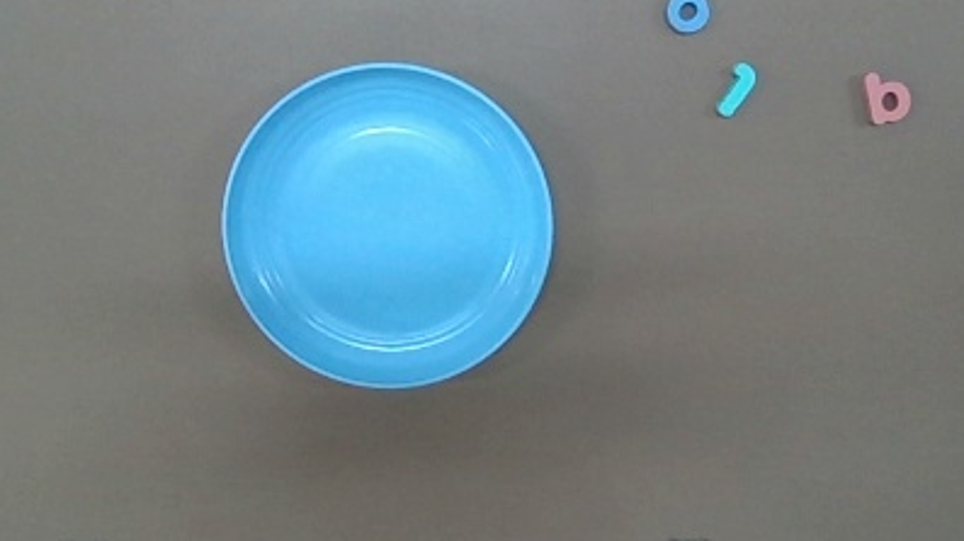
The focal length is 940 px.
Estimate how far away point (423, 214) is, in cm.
58.2
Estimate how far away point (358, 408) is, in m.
0.606
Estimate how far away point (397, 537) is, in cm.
61.8
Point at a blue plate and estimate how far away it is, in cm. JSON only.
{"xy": [387, 202], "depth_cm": 58.1}
